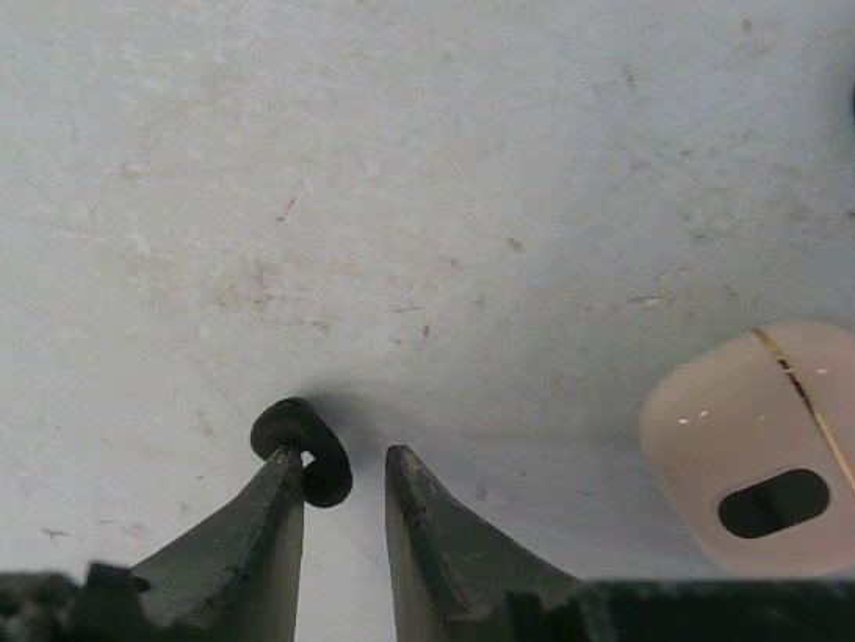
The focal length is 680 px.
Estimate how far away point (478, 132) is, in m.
0.128
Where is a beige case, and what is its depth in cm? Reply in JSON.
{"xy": [783, 411], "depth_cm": 11.9}
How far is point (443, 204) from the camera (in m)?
0.135
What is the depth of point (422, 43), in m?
0.123
